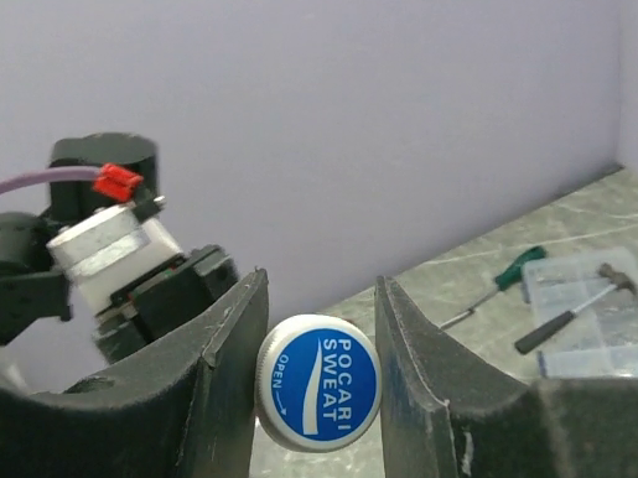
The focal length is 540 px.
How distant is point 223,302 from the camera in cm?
12.1

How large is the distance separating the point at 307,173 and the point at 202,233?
0.17 m

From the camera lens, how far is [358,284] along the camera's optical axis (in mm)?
870

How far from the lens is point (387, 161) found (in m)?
0.77

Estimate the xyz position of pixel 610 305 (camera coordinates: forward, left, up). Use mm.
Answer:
(627, -348, -79)

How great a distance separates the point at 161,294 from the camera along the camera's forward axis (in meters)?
0.32

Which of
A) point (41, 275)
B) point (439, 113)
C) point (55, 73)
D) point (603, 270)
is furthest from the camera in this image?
point (439, 113)

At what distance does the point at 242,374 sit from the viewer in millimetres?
113

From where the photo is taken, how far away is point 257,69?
654 millimetres

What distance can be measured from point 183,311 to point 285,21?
0.42m

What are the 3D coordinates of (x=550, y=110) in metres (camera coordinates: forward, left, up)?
(0.795, -0.353, 0.195)

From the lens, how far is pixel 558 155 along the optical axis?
84.2 cm

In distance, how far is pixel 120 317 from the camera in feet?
1.02

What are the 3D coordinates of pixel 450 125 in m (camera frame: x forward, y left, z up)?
(0.763, -0.190, 0.164)

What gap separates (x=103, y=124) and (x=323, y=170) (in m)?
0.29

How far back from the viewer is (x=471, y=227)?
87.1cm

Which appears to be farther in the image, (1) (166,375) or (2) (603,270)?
(2) (603,270)

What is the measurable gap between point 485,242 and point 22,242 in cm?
65.4

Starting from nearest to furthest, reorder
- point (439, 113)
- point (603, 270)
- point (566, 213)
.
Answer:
point (603, 270)
point (439, 113)
point (566, 213)

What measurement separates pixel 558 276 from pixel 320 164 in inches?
13.75

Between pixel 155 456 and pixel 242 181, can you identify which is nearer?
pixel 155 456

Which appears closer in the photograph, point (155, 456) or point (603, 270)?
point (155, 456)

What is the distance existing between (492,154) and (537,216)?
0.418 feet
